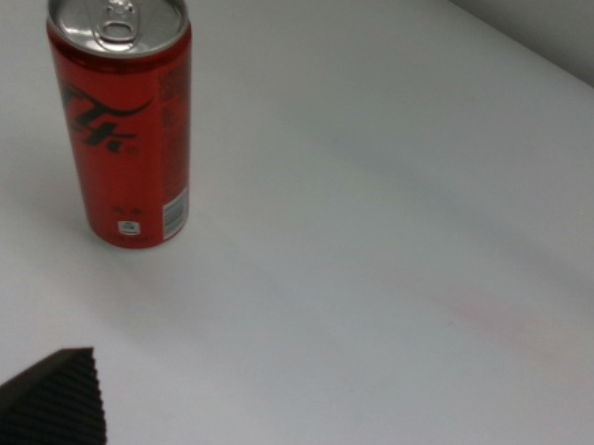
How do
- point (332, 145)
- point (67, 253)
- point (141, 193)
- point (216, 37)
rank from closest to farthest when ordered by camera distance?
point (141, 193) < point (67, 253) < point (332, 145) < point (216, 37)

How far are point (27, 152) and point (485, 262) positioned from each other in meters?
0.293

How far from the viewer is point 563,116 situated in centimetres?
49.9

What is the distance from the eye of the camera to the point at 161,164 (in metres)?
0.287

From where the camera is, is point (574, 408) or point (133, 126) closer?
point (133, 126)

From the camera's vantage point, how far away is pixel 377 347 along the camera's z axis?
0.348 metres

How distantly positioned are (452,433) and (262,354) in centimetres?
11.0

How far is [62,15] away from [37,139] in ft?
0.568

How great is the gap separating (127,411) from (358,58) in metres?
0.319

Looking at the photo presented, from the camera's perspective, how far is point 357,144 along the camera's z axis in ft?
1.432

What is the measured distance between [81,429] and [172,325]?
223 mm

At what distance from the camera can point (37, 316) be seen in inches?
12.78

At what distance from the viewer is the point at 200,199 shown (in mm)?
383

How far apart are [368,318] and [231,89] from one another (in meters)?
0.194

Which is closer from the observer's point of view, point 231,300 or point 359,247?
point 231,300

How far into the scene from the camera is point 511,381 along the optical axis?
13.83 inches

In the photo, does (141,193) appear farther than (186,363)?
No

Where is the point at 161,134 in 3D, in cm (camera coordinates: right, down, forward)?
(-5.9, -3.8, 27.2)

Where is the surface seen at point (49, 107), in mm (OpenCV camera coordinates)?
(-158, -74, 407)

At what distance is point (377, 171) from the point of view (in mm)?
425

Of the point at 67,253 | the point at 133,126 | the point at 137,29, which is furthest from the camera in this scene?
the point at 67,253

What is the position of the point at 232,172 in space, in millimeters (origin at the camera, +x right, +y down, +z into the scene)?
(-41, -32, 400)

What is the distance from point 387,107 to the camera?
46.5 cm
